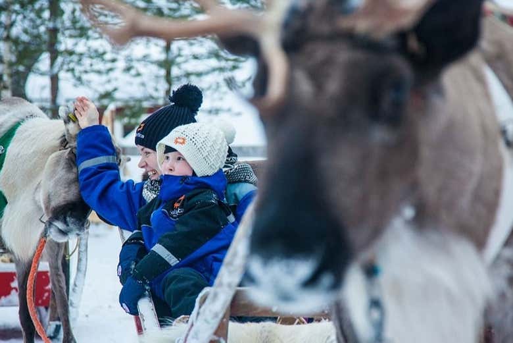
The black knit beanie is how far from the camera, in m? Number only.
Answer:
4.01
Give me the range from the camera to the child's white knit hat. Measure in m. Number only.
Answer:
3.62
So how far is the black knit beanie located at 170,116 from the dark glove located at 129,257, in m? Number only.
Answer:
0.61
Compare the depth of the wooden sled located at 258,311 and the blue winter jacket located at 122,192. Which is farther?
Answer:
blue winter jacket
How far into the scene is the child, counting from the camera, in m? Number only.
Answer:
3.54
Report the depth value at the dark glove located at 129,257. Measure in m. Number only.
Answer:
3.67
